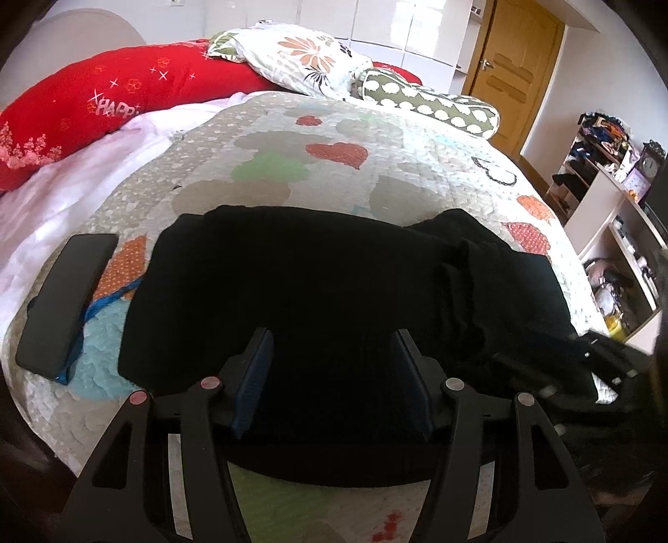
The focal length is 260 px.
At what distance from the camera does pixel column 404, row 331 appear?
approximately 10.6 cm

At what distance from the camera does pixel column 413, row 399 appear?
approximately 7.9 cm

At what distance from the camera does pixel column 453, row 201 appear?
approximately 27.3 cm

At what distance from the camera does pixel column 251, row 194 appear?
approximately 23.2 cm

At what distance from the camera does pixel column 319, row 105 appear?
approximately 44.1 cm

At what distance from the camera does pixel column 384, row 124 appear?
approximately 40.7 cm

